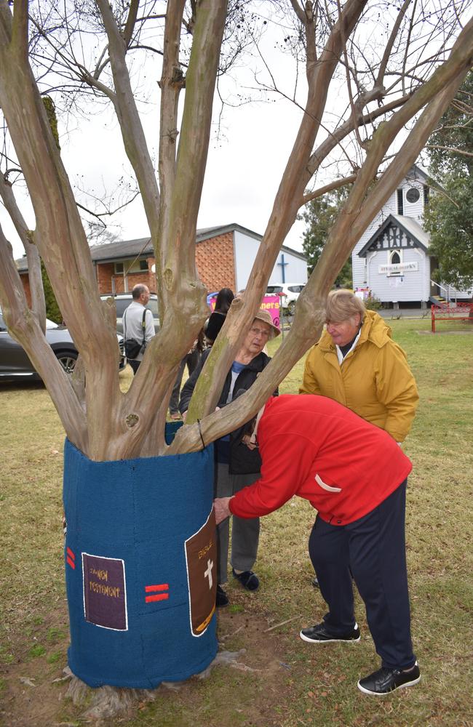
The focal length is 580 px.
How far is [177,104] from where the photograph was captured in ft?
9.32

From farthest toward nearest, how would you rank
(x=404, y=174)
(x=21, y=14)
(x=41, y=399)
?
1. (x=41, y=399)
2. (x=404, y=174)
3. (x=21, y=14)

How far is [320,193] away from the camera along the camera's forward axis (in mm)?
2938

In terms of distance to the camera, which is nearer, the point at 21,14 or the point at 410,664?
the point at 21,14

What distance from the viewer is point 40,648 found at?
318 centimetres

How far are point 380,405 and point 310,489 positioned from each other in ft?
3.15

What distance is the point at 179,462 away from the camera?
8.38 ft

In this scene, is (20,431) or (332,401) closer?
(332,401)

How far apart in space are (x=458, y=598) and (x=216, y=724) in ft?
5.75

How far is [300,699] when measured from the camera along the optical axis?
271 centimetres

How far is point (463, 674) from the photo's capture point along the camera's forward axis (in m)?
2.86

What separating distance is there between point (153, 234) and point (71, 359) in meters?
8.55

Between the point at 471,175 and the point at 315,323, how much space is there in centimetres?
1493

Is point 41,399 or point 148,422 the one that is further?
point 41,399

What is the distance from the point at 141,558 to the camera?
2490 mm

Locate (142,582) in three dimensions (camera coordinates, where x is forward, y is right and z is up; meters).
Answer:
(2.50, -0.40, -0.95)

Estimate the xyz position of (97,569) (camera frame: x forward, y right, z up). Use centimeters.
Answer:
(252, -61, -90)

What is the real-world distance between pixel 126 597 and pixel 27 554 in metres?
2.17

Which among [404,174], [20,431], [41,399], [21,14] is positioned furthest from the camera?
[41,399]

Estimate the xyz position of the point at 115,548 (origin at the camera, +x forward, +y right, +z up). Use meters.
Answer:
(2.49, -0.52, -0.80)

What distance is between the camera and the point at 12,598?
12.2ft

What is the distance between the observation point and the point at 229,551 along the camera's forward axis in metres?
4.43

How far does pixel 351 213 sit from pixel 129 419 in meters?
1.31
